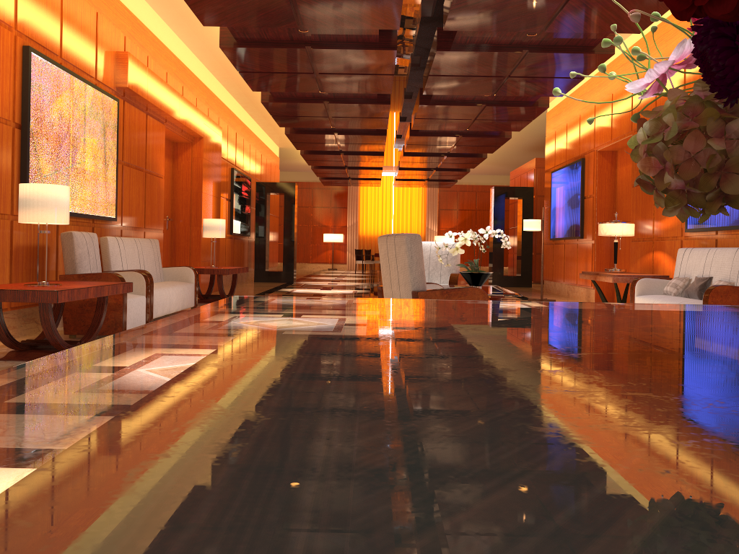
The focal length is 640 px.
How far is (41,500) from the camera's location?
23 cm

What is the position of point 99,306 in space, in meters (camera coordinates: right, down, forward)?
(-2.19, 0.45, 5.19)

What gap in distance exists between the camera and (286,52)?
7935 millimetres

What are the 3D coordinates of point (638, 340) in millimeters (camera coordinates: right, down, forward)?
(292, 97, 696)

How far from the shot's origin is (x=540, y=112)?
11067mm

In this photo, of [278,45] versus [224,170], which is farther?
[224,170]

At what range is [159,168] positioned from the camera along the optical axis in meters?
9.27

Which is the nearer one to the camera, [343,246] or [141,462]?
[141,462]

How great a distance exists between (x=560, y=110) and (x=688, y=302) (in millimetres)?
7737

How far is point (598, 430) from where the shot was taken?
1.11ft

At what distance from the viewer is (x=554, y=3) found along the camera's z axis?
6.22m

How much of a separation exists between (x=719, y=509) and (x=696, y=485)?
0.08ft

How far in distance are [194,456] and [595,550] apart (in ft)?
0.56

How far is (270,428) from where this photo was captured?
1.08 ft

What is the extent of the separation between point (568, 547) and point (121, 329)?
19.4 ft

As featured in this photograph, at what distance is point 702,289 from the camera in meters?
6.56

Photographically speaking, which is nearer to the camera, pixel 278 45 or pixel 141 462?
pixel 141 462

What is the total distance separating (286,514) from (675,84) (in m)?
9.08

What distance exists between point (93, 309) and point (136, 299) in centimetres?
43

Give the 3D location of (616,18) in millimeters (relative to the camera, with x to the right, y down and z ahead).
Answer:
(2547, -2402, 6589)

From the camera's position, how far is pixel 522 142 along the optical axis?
63.0ft

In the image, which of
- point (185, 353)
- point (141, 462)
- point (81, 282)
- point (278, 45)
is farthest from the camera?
point (278, 45)

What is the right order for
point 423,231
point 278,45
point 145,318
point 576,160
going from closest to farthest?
point 145,318 → point 278,45 → point 576,160 → point 423,231
